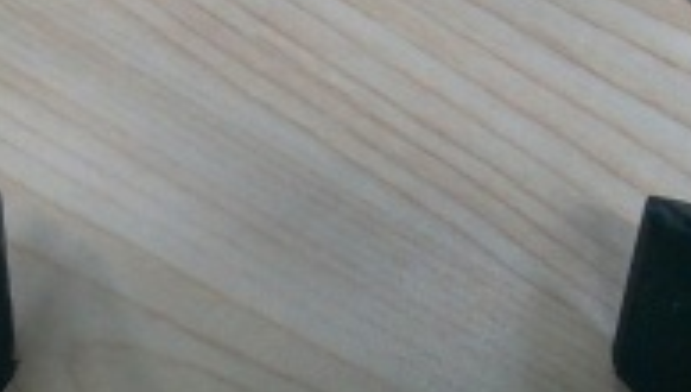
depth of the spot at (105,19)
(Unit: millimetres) About 124 millimetres
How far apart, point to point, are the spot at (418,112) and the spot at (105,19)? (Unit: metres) About 0.053 metres
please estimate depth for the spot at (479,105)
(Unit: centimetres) About 12.4 centimetres
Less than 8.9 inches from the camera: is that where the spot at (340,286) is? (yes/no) Yes
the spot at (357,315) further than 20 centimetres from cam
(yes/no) No
